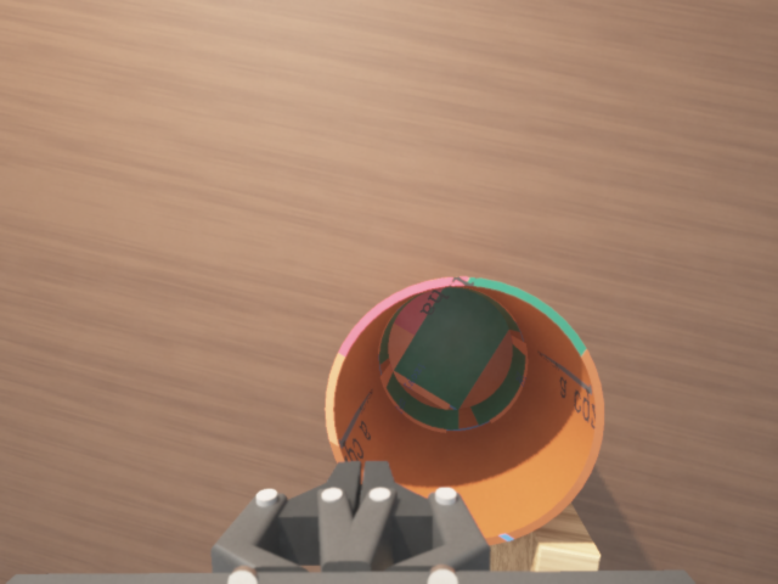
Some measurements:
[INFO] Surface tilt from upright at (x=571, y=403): 3 degrees
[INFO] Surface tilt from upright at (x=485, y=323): 90 degrees
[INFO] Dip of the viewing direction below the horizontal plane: 83 degrees
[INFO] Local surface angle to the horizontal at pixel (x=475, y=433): 85 degrees
